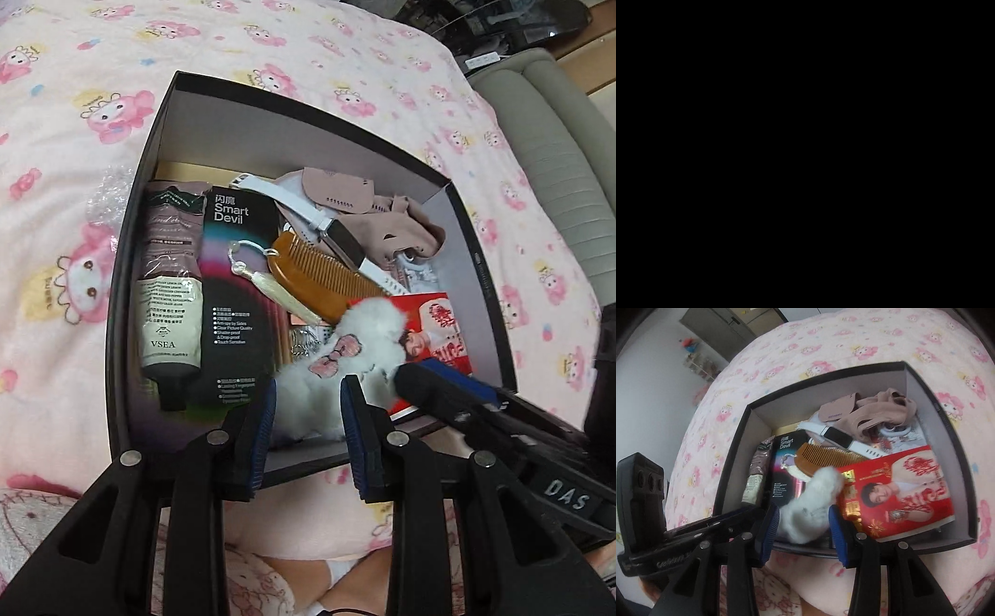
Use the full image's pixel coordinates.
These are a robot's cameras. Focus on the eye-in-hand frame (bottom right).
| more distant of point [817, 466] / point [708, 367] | point [708, 367] |
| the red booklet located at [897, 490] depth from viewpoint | 12.5 cm |
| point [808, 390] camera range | 21.0 cm |
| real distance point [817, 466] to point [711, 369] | 255.2 cm |
